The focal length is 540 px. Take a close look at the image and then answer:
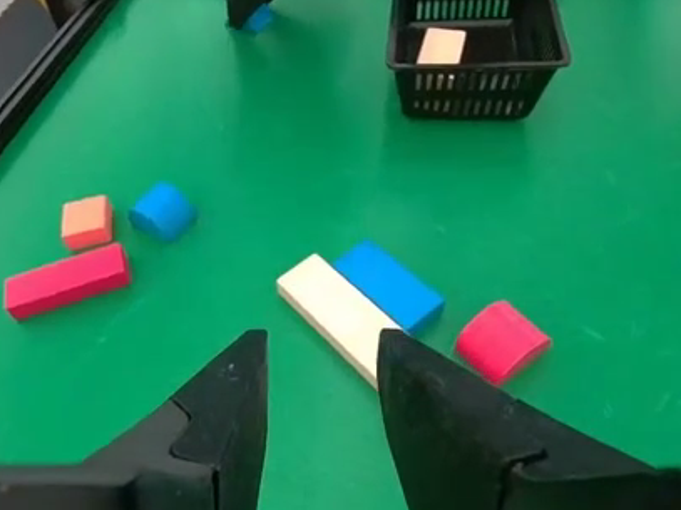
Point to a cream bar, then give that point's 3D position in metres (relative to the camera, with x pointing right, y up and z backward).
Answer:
[330, 311], at (-0.006, -0.031, -0.291)

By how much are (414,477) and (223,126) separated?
37.2 cm

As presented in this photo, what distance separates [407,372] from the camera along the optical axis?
0.297ft

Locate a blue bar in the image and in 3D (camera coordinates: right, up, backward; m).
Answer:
(390, 285), at (0.026, -0.017, -0.302)

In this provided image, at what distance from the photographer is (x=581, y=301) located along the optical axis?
0.307 m

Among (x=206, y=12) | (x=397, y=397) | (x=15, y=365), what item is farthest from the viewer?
(x=206, y=12)

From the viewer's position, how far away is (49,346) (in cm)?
30.2

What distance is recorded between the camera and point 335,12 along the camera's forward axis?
0.510m

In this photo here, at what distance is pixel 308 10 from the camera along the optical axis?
1.695ft

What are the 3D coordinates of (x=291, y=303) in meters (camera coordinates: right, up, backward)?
(-0.028, -0.028, -0.305)

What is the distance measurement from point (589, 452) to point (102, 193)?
0.381 meters

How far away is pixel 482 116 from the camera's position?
398 millimetres

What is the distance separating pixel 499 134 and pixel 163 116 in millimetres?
258

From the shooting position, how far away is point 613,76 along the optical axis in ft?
1.394

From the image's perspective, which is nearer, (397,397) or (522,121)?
(397,397)

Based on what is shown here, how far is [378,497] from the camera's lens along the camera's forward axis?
9.70 inches

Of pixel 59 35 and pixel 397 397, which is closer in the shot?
pixel 397 397

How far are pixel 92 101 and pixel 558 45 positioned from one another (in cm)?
36.1

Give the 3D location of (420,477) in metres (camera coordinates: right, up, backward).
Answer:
(0.012, -0.035, -0.086)
